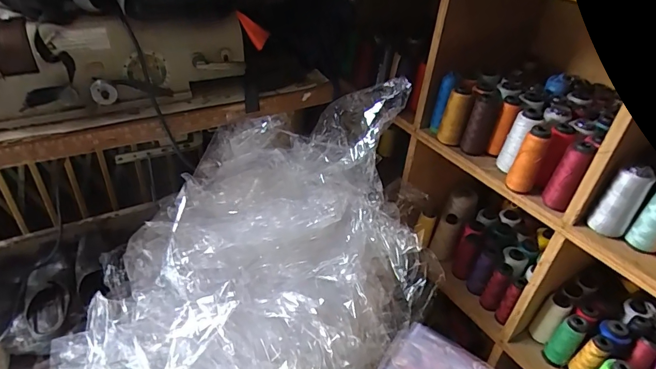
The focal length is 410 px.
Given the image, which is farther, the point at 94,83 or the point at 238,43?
the point at 238,43

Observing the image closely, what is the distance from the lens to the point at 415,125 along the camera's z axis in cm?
86.2

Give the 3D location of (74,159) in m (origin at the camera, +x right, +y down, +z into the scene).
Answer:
(-0.689, -0.067, 1.123)

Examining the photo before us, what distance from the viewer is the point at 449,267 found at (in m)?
0.985

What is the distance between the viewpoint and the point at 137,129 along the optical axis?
71.6cm

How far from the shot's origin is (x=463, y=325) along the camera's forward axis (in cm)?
115.9

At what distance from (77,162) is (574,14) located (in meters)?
1.242

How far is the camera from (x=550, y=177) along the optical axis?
67.2cm

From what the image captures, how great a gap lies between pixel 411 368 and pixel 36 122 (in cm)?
71.4

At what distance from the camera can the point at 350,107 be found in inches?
31.39

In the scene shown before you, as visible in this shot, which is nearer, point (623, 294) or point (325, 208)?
point (325, 208)

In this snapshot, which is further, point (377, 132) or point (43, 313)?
point (43, 313)

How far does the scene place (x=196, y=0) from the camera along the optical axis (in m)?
0.672

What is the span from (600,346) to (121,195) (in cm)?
122.8

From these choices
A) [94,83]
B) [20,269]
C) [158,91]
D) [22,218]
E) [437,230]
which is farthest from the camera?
[22,218]

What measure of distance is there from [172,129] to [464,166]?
1.801 feet

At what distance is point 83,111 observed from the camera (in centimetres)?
70.7

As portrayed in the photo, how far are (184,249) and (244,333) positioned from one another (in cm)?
17.5

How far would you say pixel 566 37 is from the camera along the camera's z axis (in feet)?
2.847

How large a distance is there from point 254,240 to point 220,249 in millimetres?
61

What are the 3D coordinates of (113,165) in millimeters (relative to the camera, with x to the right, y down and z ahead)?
(-588, -52, 1134)

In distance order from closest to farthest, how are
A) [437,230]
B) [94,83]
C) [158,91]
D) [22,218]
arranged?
1. [94,83]
2. [158,91]
3. [437,230]
4. [22,218]

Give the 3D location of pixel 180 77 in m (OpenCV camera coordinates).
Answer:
(-0.268, -0.194, 0.751)
